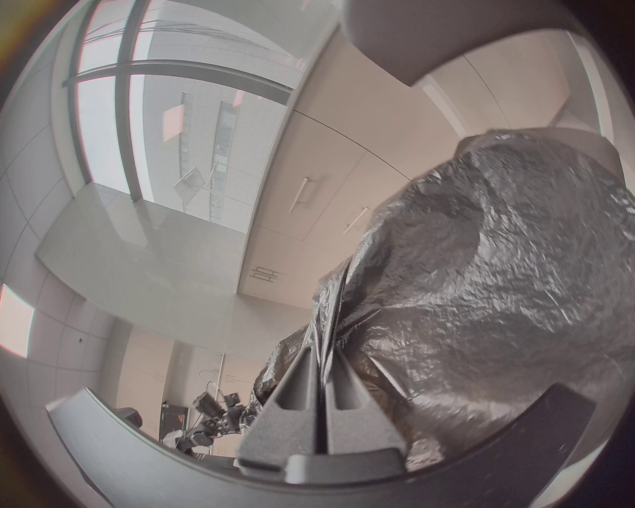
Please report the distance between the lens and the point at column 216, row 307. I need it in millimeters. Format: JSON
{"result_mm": 1095}
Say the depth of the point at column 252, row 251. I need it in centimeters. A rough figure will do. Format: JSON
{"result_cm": 82}
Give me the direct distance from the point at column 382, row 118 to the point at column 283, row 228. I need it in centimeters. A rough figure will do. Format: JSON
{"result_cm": 51}
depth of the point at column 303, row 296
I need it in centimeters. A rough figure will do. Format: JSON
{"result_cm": 123}
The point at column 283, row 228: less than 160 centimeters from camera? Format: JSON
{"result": true}
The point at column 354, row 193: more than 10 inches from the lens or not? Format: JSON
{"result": true}
